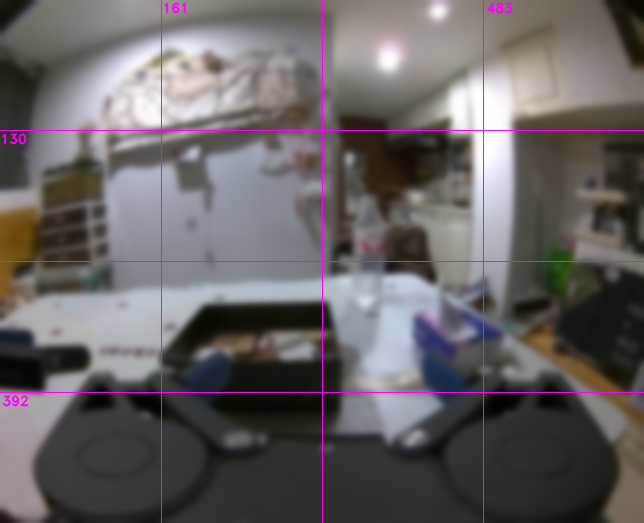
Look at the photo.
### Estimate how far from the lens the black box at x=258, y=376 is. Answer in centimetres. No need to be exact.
28 cm.

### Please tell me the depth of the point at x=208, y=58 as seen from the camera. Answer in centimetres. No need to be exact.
103 cm.

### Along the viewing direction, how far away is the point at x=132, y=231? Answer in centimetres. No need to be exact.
122 cm.

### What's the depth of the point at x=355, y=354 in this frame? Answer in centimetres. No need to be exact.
43 cm.

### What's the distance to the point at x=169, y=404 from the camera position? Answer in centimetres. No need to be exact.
6 cm.

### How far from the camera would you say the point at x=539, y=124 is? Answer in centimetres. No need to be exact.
121 cm.

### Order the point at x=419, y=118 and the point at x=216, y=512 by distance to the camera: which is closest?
The point at x=216, y=512.

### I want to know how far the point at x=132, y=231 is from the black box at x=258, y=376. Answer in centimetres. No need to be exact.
133 cm.

